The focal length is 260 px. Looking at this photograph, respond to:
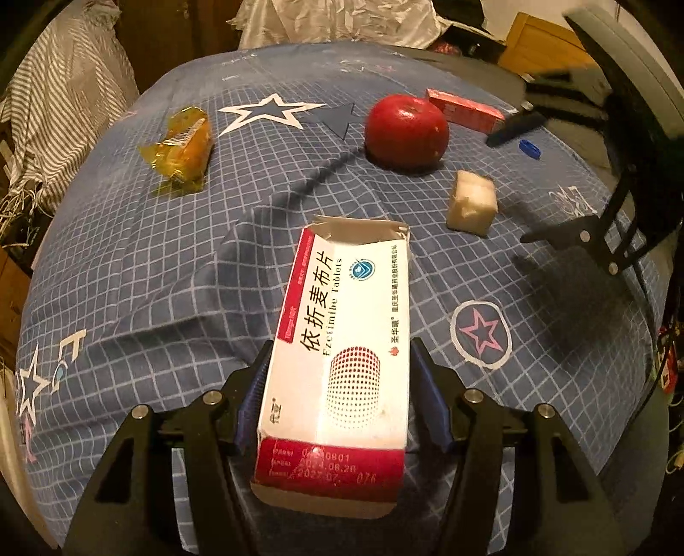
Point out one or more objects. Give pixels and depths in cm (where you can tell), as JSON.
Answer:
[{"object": "small red box", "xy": [465, 109], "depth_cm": 28.1}, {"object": "yellow wrapper", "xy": [184, 149], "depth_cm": 16.1}, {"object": "blue checked bed cover", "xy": [149, 278], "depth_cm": 12.8}, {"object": "red apple", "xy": [406, 130], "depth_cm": 17.6}, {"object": "blue bottle cap", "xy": [529, 149], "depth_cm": 27.7}, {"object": "wooden headboard", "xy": [538, 46]}]

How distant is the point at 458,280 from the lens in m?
0.143

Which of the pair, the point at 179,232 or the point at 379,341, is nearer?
the point at 379,341

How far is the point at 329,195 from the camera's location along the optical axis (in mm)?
173

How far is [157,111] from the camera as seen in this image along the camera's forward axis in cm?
28.8

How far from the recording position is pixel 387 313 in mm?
118

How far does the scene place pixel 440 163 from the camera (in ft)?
0.716

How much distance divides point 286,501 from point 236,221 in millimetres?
150

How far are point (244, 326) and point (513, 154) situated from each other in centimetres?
37.7

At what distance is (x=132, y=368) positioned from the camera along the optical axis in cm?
9.7

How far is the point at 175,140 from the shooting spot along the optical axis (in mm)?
156

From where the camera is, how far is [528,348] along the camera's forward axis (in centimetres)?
12.4

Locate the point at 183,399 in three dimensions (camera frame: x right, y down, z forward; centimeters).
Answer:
(-7.5, 5.3, 9.7)

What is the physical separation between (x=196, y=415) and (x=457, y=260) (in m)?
0.154

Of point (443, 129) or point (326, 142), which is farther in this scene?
point (326, 142)

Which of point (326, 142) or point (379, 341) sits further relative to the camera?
point (326, 142)

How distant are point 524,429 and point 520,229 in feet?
0.559

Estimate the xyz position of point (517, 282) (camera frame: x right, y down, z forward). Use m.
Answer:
(0.114, -0.001, 0.147)
